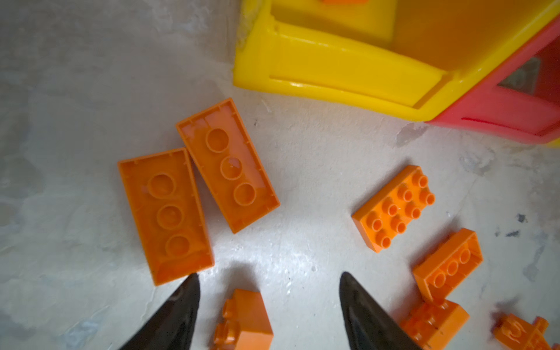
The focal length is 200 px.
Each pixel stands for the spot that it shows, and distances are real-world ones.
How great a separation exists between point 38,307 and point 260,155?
0.461ft

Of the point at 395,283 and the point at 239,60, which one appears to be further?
the point at 395,283

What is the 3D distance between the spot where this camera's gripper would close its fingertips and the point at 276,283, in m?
0.05

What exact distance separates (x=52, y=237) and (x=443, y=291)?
0.28 metres

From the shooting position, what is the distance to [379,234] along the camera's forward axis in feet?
0.48

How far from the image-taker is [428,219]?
17.2 cm

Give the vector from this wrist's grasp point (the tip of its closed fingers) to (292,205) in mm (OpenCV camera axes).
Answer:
(17, -27, 41)

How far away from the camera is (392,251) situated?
0.540 feet

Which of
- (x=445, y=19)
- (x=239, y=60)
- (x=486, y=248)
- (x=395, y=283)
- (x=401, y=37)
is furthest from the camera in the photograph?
(x=486, y=248)

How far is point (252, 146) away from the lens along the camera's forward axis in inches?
4.31

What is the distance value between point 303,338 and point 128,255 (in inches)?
5.36

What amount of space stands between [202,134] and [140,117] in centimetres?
3.5

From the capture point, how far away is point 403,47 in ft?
0.43

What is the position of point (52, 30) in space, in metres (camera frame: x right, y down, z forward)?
(-0.103, -0.062, 0.093)

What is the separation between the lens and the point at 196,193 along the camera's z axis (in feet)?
0.34

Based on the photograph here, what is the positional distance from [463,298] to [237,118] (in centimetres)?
27.3

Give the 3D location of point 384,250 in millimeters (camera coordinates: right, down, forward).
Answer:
(96, 63, 162)

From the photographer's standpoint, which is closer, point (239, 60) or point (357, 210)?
point (239, 60)

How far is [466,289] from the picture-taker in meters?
0.20

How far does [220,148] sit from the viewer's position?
0.11 m

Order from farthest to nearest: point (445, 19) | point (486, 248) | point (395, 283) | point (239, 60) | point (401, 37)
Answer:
point (486, 248), point (395, 283), point (401, 37), point (445, 19), point (239, 60)

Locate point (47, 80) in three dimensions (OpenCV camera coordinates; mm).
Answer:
(-106, -40, 94)

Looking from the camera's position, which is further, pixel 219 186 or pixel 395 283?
pixel 395 283

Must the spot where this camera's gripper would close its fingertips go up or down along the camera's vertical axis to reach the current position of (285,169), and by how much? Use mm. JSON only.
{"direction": "up", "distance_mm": 51}

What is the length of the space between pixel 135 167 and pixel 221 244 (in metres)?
0.06

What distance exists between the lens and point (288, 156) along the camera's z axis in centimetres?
13.1

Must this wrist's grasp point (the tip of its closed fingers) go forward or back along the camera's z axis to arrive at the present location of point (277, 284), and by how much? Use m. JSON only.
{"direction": "forward", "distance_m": 0.045}
